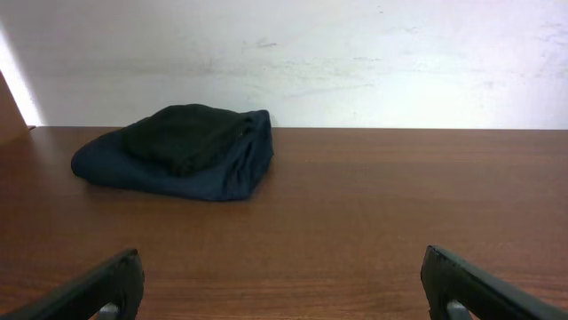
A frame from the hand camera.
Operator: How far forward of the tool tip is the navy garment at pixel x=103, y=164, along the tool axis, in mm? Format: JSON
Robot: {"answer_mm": 293}
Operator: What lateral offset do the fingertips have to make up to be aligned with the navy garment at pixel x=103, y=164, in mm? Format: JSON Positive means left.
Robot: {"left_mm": 258}
